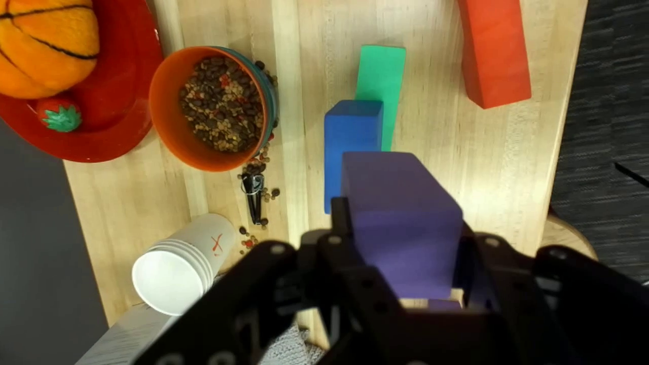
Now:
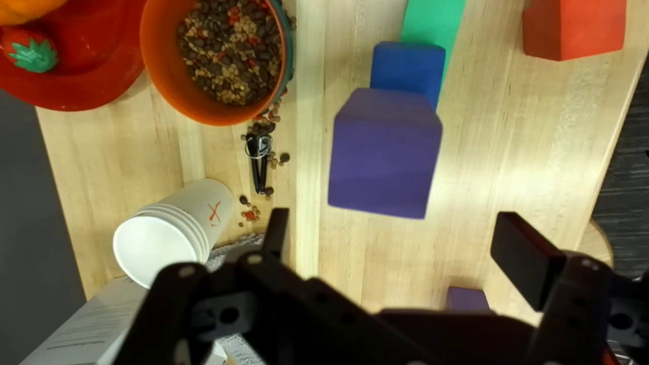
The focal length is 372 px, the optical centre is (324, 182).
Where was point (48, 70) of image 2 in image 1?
[74, 129]
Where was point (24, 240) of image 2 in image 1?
[45, 274]
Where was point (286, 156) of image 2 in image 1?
[276, 191]
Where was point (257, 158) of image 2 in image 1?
[252, 194]
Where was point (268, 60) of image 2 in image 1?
[254, 115]
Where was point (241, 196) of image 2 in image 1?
[241, 227]
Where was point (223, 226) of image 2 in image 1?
[225, 255]
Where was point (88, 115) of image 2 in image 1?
[107, 164]
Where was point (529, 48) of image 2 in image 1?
[469, 94]
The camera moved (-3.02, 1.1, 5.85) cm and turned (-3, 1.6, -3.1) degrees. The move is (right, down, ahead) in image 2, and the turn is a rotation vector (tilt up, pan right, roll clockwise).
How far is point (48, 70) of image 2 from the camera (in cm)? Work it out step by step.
In image 1: (74, 129)
Lens distortion: small
Corrected for the turn = (74, 129) rotated by (3, -1.6, 3.1) degrees = (60, 94)
Disparity in y = 94 - 70 = 24 px
Pixels from centre = 94 - 182 = -88 px
Depth = (focal length * move down - pixels from centre * move ahead) / disparity = (372 * 1.1 - (-88) * 5.85) / 24 = (409.2 - (-514.8)) / 24 = 924 / 24 = 38.5 cm
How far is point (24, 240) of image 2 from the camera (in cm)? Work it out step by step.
In image 1: (45, 274)
Lens distortion: small
Corrected for the turn = (45, 274) rotated by (3, -1.6, 3.1) degrees = (27, 240)
Disparity in x = 27 - 24 = 3 px, too small to triangulate
Depth ~ 168.1 cm
